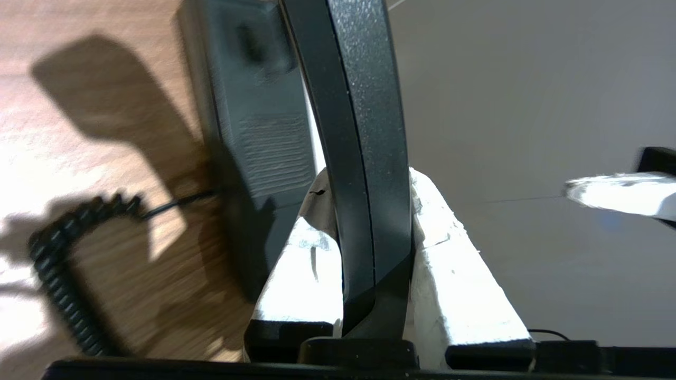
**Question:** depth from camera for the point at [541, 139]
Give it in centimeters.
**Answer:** 69.2 cm.

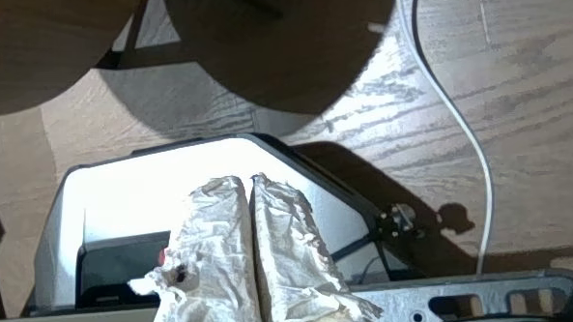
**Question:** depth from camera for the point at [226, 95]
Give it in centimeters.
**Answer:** 98.3 cm.

